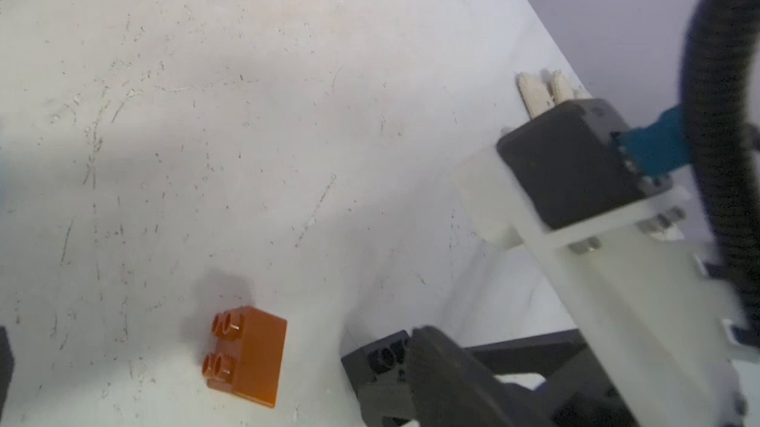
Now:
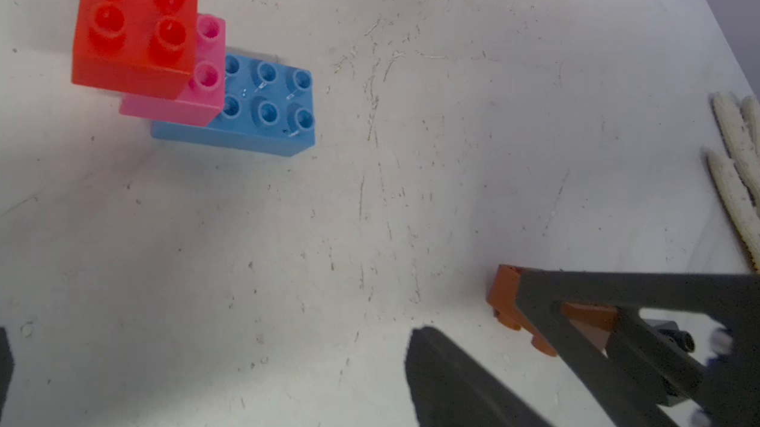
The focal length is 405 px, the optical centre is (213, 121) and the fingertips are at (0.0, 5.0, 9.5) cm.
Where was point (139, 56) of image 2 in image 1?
out of view
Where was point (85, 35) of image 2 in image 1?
out of view
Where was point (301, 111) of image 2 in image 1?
out of view
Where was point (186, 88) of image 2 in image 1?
out of view
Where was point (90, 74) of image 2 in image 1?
out of view
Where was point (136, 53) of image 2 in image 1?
out of view
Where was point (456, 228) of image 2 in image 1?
[185, 255]
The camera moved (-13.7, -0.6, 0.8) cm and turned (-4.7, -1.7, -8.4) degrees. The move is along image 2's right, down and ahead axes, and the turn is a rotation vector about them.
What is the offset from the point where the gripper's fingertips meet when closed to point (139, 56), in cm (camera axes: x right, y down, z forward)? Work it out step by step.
Match in image 1: out of view, so can't triangulate
Depth by eye ≈ 10.6 cm
Right of the camera = (x − centre x) × depth / focal length = (139 − 213) × 10.6 / 405 = -1.9 cm
Down from the camera = (y − centre y) × depth / focal length = (56 − 121) × 10.6 / 405 = -1.7 cm
From the fingertips = (right, down, depth) − fingertips = (-1.9, -1.7, 10.6) − (0.0, 5.0, 9.5) = (-1.9, -6.7, 1.1) cm
Between the fingers? no
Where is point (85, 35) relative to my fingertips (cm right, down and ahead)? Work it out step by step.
Match in image 1: out of view, so can't triangulate
Depth by eye ≈ 10.2 cm
Right of the camera ≈ -3.2 cm
Down from the camera ≈ -2.0 cm
From the fingertips = (right, down, depth) − fingertips = (-3.2, -2.0, 10.2) − (0.0, 5.0, 9.5) = (-3.2, -7.0, 0.7) cm
Between the fingers? no
